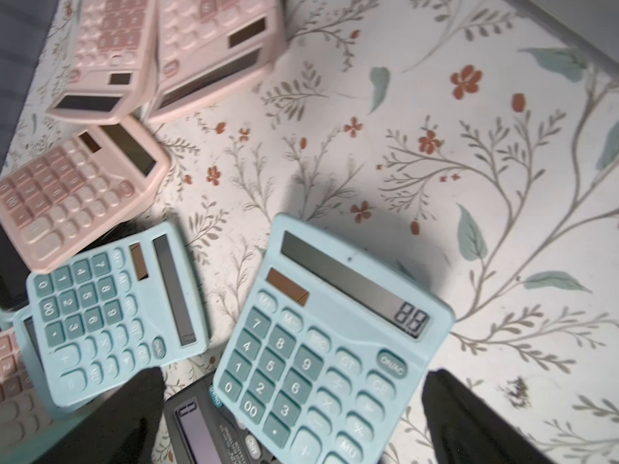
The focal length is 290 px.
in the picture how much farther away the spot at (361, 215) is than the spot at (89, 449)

14.6 centimetres

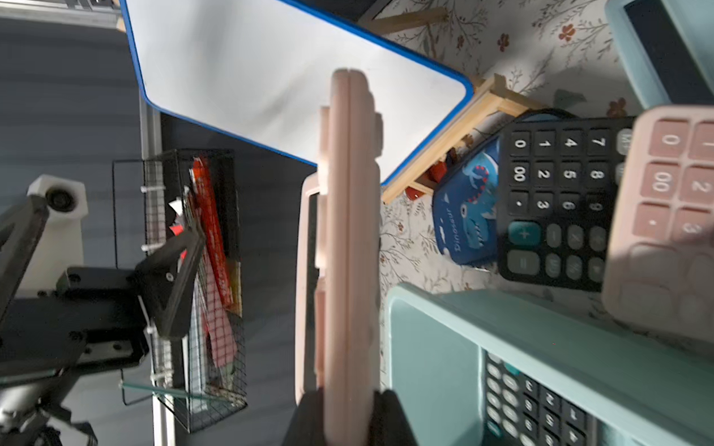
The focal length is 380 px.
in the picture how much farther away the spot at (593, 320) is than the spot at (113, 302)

5.6 centimetres

